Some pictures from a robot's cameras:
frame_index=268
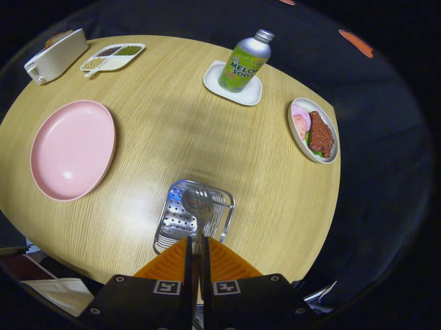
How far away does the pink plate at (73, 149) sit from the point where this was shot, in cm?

19.6

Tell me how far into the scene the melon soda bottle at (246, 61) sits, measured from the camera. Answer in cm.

21.0

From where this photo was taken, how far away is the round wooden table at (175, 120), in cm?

27.4

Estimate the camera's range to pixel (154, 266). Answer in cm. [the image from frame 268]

7.9

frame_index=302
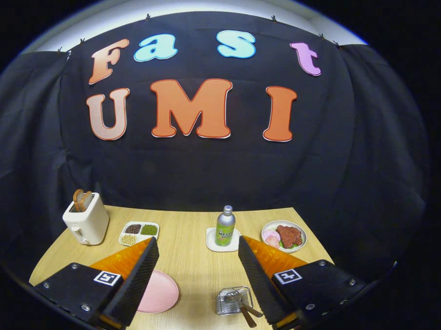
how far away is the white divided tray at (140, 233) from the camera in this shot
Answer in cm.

49.0

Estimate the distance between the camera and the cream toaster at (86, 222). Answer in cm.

33.9

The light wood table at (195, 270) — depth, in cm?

37.8

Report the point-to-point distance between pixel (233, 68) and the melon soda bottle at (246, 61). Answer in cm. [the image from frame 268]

3.8

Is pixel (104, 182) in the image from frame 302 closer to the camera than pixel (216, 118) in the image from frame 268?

No

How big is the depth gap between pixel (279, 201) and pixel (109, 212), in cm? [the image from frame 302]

22.3

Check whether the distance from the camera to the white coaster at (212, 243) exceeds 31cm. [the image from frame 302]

Yes

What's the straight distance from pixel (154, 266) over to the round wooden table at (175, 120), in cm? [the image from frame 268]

26.5

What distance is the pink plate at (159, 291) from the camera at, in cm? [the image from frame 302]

27.1

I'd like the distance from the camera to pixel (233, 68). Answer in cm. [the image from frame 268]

24.1

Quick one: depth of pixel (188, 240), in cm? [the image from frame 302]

51.8

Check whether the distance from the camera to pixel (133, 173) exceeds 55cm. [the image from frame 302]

Yes

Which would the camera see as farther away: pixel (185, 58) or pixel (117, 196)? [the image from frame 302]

pixel (117, 196)

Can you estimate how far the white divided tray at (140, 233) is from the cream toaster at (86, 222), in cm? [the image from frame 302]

21.4

